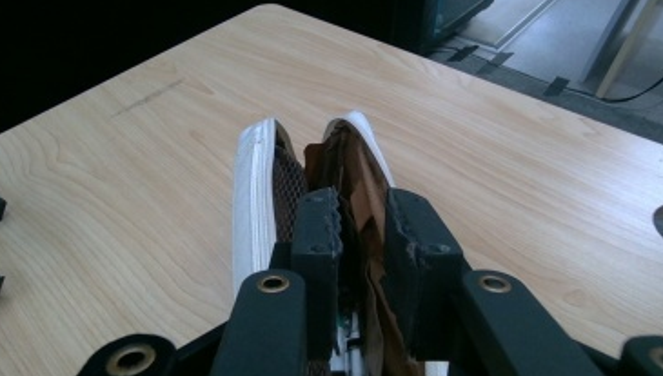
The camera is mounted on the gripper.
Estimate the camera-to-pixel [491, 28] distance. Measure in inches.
69.3 in.

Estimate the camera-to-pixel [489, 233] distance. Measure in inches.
11.4 in.

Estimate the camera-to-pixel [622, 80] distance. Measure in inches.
56.8 in.

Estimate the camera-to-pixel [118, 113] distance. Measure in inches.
16.4 in.

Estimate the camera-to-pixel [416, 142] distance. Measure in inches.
14.1 in.

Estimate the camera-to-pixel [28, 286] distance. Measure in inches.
11.1 in.

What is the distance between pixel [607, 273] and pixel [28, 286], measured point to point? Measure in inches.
16.0 in.

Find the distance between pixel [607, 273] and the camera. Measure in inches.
10.3 in.

